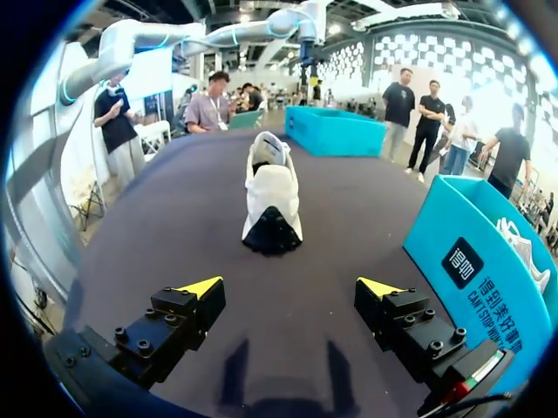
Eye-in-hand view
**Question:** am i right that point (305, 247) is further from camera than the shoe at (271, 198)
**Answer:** Yes

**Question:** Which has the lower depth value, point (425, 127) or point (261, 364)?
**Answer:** Point (261, 364)

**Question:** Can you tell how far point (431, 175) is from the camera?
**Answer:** About 104.7 in

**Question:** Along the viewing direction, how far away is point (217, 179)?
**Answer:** About 17.2 in

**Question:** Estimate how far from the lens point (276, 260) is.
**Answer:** About 9.9 in

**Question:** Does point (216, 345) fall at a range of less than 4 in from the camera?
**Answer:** No

